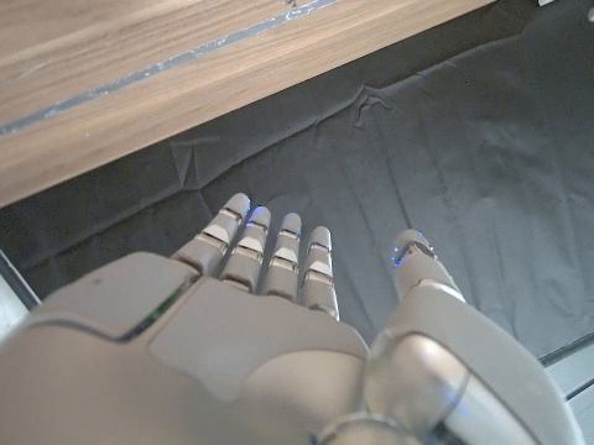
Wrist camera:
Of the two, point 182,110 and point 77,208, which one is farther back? point 77,208
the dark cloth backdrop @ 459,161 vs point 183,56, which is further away dark cloth backdrop @ 459,161
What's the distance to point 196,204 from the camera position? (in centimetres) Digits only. 57
